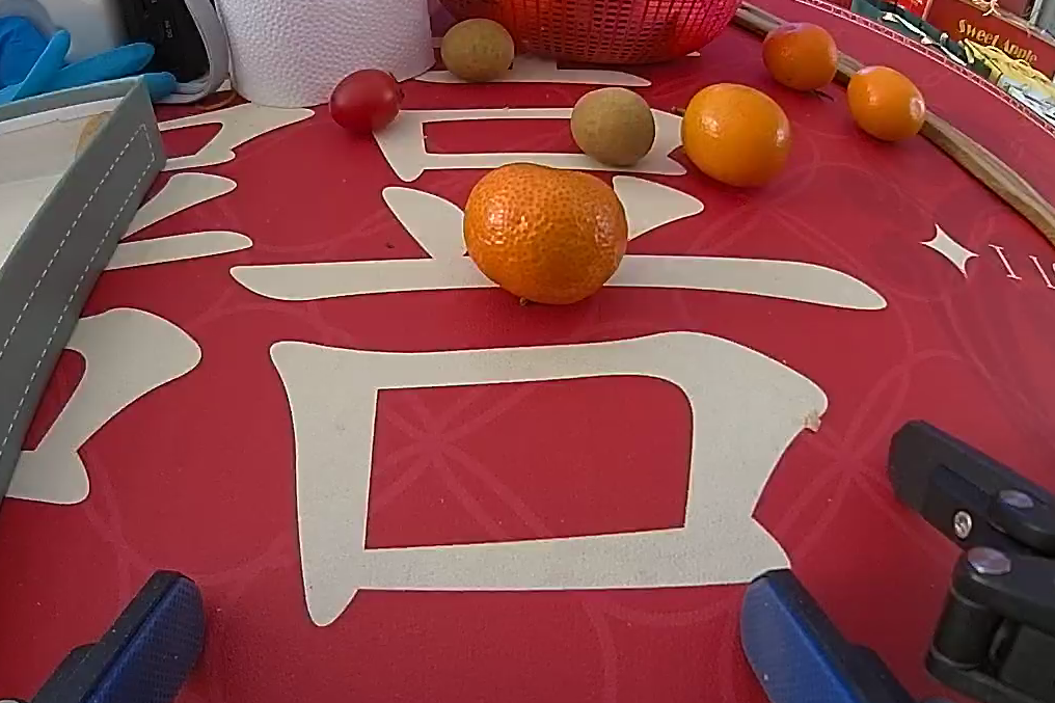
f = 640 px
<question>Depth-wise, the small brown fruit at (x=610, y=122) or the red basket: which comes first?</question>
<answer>small brown fruit</answer>
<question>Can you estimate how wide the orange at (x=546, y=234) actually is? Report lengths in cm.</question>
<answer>3.7</answer>
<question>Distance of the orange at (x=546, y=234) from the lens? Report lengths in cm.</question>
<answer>13.2</answer>
